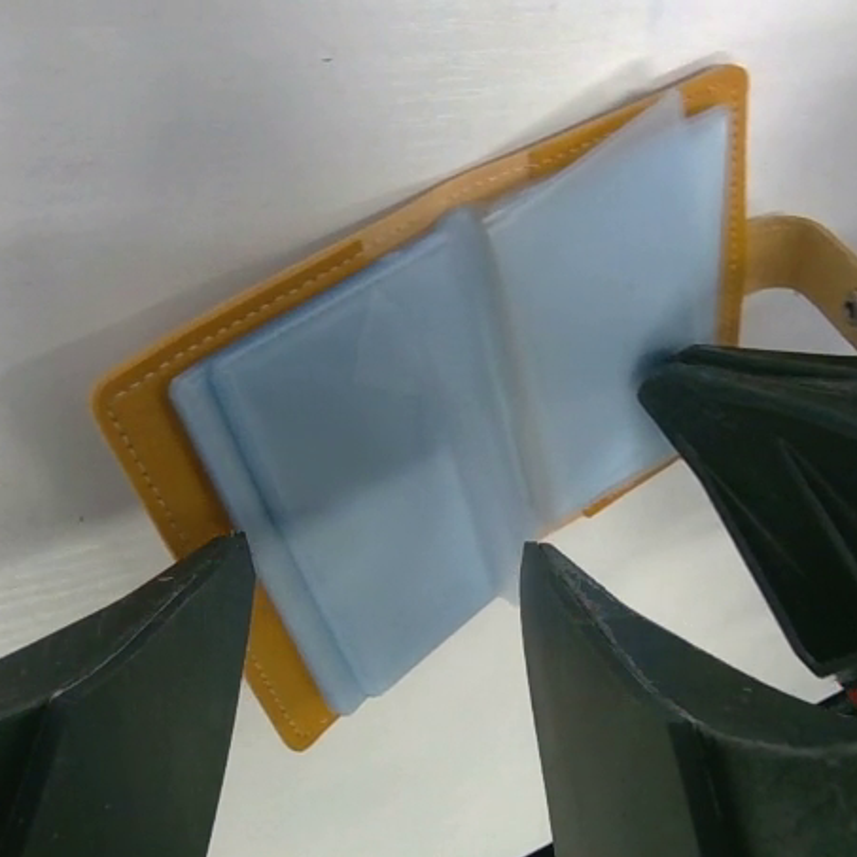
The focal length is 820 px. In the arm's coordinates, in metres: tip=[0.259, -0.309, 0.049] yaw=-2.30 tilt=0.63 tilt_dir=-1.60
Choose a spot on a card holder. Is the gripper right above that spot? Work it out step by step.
Card holder: pixel (394, 386)
Going straight down, the gripper lands at: (320, 478)
Offset right in the picture ≈ 0.019 m
Offset up in the picture ≈ 0.016 m
Picture right, in the arm's axes = (cos(yaw), sin(yaw)) = (cos(-2.30), sin(-2.30)) = (-0.666, -0.746)
Picture up, in the arm's axes = (-sin(yaw), cos(yaw)) = (0.746, -0.666)
Move = offset right × picture right + offset up × picture up = 0.019 × (-0.666, -0.746) + 0.016 × (0.746, -0.666) = (-0.001, -0.025) m
Target = tip + move = (0.259, -0.309) + (-0.001, -0.025) = (0.258, -0.334) m
Length of the move = √((-0.001)² + (-0.025)²) = 0.025 m
Lined up (within 0.02 m)? 0.025 ≥ 0.02, so no
